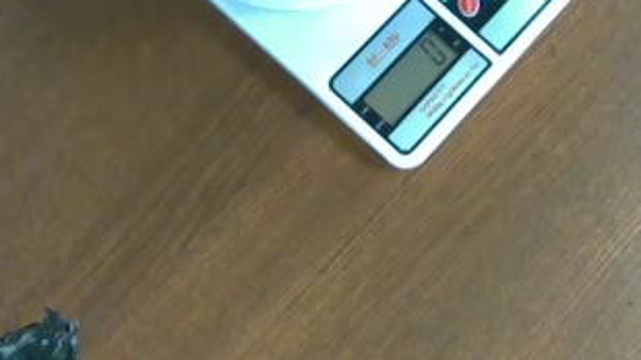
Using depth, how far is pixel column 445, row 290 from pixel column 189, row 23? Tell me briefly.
It comes to 0.203 metres.
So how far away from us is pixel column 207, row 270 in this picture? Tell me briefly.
Roughly 0.357 metres from the viewpoint.
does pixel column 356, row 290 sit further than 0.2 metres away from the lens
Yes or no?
yes
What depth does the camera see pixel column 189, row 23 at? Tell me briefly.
The depth is 0.384 metres.
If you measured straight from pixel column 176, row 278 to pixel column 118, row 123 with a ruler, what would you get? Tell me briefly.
roughly 0.091 metres
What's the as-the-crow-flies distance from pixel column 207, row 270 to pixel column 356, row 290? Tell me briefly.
They're about 0.077 metres apart.
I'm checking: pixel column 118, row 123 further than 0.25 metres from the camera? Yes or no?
yes
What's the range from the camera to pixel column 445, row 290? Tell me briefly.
0.338 metres, roughly.
